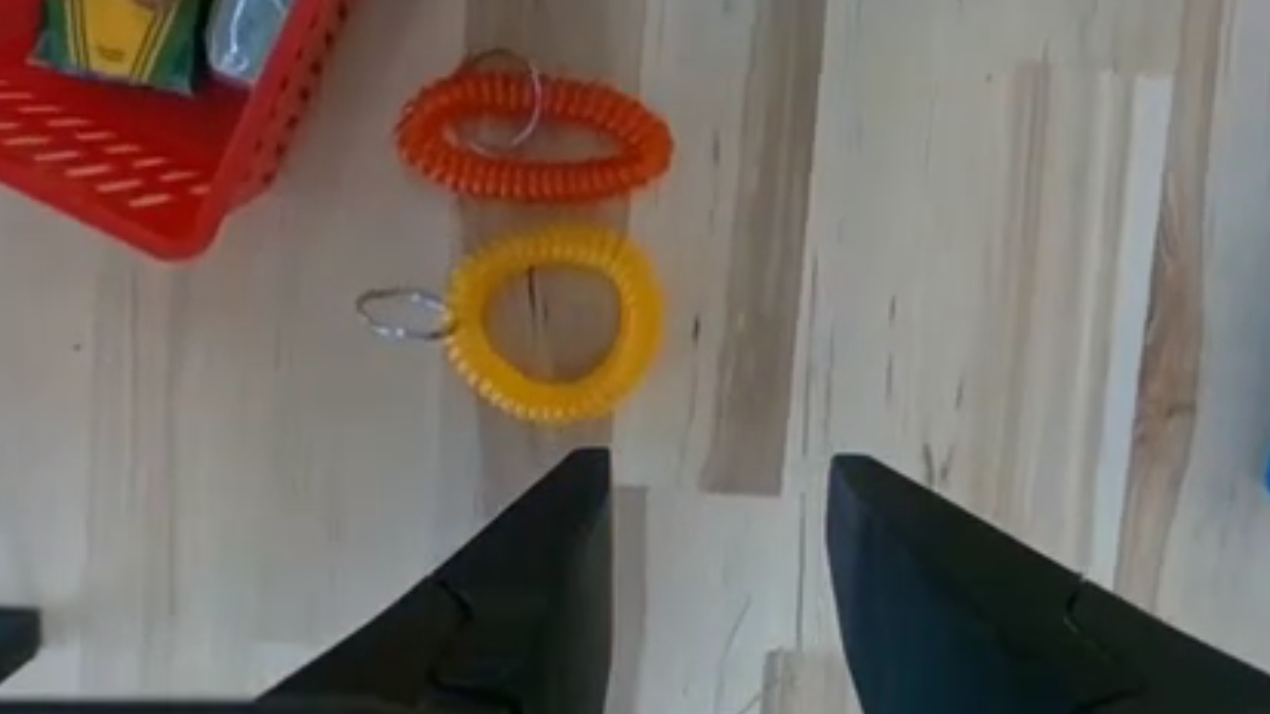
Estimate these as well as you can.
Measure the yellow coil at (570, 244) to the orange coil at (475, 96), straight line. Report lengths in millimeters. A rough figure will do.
approx. 42mm
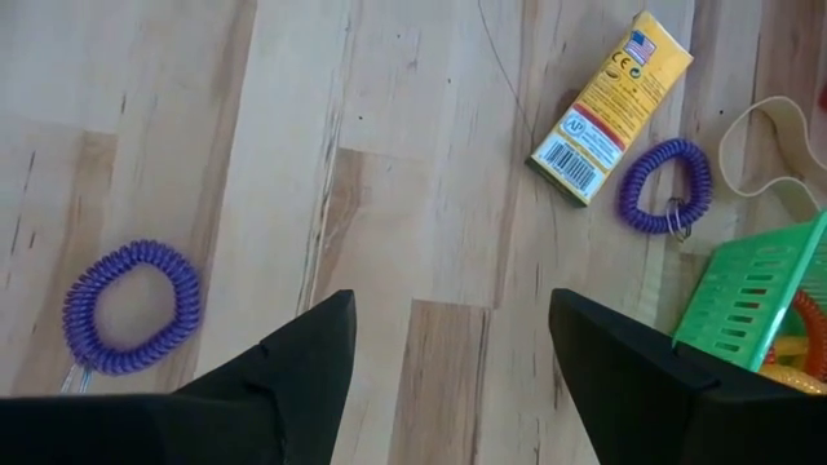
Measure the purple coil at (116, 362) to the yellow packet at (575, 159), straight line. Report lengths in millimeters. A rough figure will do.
approx. 214mm
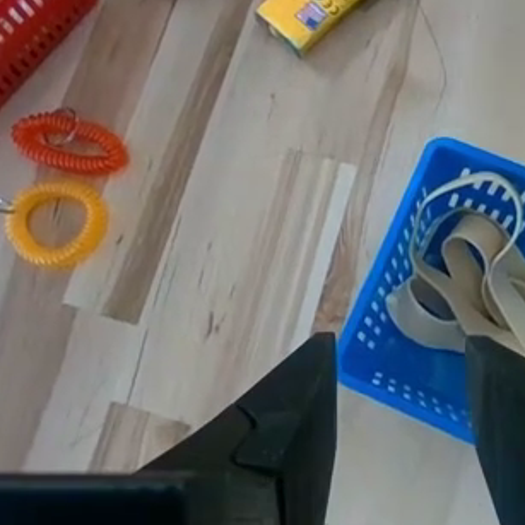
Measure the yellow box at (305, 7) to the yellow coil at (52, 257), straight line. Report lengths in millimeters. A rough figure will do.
approx. 192mm
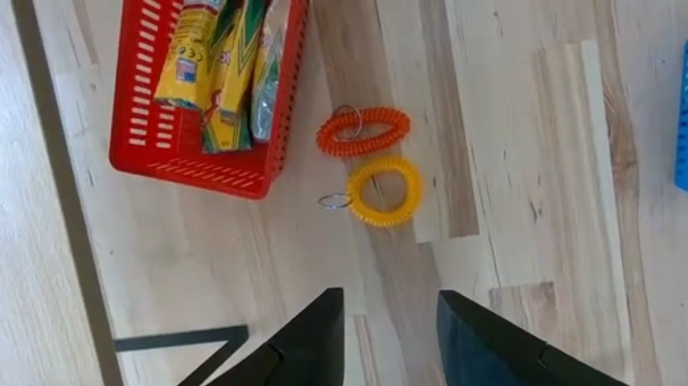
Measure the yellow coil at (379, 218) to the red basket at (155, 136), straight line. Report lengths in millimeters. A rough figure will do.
approx. 173mm
